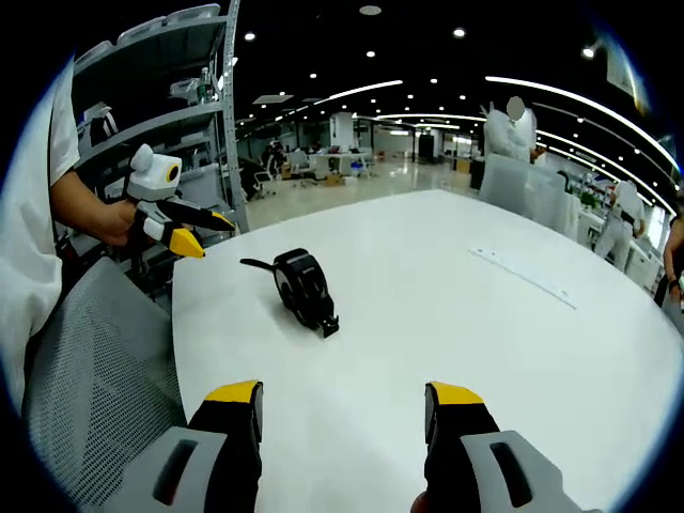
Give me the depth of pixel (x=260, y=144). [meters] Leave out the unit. 4.945
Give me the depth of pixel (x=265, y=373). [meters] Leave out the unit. 0.220
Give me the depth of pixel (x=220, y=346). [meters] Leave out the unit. 0.249
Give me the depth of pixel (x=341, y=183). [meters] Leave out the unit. 4.272
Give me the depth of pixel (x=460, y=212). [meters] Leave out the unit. 0.664
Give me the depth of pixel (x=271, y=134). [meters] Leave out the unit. 4.984
